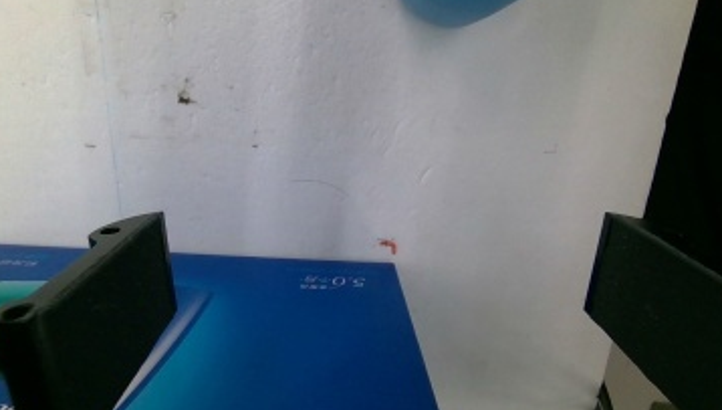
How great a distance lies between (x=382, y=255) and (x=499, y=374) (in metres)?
0.11

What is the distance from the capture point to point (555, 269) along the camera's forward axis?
0.26 meters

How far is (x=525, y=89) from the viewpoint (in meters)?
0.23

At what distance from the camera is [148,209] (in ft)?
0.78

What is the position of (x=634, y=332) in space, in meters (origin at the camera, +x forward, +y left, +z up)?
(0.088, -0.054, -0.025)

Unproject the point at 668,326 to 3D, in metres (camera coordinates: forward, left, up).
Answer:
(0.079, -0.055, -0.022)

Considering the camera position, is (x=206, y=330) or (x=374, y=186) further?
(x=374, y=186)

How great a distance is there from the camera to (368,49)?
0.22 metres

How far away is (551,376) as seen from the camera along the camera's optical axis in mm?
283

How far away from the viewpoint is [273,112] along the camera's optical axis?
0.23 m

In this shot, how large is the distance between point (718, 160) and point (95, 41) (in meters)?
0.41

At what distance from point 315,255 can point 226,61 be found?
11.4cm

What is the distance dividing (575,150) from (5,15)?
30.0 cm

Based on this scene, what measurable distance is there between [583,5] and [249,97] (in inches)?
6.87

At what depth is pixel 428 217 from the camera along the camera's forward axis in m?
0.25

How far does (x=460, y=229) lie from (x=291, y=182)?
0.10 meters

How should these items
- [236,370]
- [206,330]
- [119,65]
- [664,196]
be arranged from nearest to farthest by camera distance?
[236,370], [206,330], [119,65], [664,196]

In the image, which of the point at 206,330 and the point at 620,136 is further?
the point at 620,136

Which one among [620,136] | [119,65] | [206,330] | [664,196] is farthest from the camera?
[664,196]

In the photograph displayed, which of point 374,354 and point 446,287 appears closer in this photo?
point 374,354

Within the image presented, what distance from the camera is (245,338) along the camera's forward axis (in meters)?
0.17

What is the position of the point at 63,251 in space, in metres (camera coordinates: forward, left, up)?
(0.233, 0.165, -0.026)

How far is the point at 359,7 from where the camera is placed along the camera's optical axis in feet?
0.71
